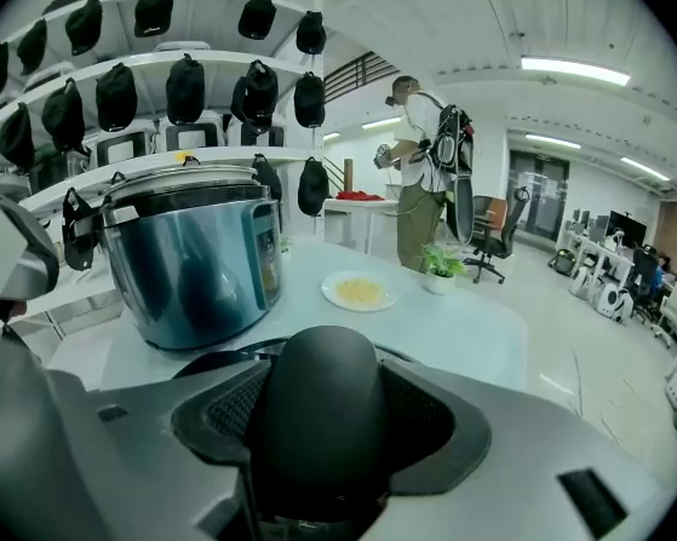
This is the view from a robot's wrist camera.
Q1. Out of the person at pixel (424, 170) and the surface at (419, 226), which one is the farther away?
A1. The surface at (419, 226)

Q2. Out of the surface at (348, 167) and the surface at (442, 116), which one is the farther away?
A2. The surface at (348, 167)

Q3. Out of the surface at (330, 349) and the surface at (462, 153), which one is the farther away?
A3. The surface at (462, 153)

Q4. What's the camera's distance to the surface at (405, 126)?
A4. Around 93.5 centimetres

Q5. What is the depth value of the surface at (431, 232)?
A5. Around 116.4 centimetres

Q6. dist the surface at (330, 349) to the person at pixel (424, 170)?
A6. Around 122.3 centimetres

